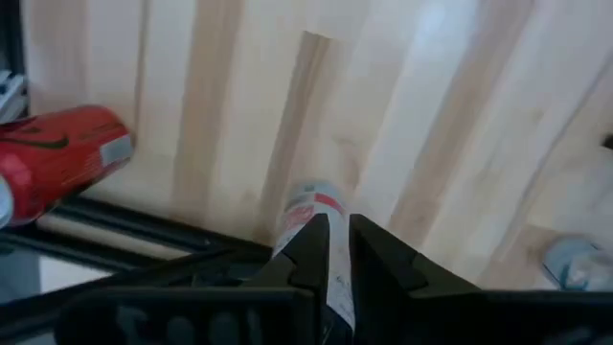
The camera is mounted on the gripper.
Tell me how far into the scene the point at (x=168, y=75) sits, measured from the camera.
I'd estimate 26.6 cm.

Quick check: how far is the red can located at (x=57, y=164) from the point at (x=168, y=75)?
10.8 cm

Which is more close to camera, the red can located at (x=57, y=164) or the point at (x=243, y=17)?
The red can located at (x=57, y=164) is nearer.

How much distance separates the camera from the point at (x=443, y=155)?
Approximately 28.3 cm.

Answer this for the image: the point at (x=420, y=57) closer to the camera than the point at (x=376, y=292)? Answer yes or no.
No.

